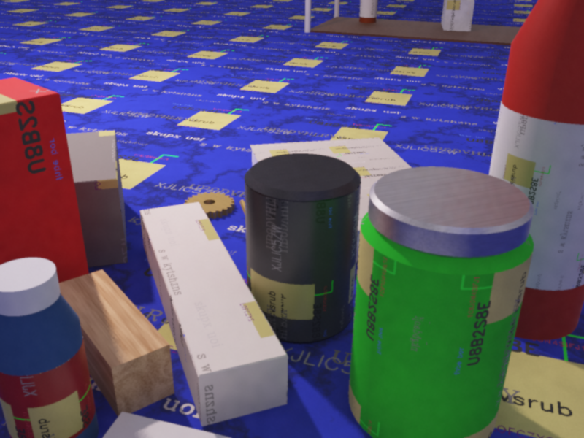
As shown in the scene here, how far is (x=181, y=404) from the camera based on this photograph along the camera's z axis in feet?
1.12

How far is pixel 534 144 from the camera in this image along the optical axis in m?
0.35

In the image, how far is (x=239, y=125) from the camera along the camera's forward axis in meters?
0.83

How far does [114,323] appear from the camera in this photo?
1.156 feet

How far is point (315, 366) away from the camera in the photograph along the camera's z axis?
14.70 inches

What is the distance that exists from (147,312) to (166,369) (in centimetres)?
9.1

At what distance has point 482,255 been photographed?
25.4 cm

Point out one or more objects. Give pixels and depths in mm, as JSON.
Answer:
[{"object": "jar", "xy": [437, 301], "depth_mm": 262}, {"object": "gear", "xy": [213, 204], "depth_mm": 574}, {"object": "block", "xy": [120, 344], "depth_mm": 334}, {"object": "box", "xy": [212, 317], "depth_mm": 358}]

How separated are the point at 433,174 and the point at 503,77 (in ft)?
2.98

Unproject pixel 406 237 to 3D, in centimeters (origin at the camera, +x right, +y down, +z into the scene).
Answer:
(5.0, 0.8, 26.0)

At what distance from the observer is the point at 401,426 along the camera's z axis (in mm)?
298

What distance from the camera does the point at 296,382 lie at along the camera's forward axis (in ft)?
1.18

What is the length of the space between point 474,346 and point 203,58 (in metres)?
1.09

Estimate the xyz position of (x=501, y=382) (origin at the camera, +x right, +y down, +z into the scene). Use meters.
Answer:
(0.105, 0.082, 0.299)

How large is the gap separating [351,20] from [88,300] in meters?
1.56

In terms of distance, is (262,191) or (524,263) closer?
(524,263)

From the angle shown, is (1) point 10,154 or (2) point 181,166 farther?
(2) point 181,166
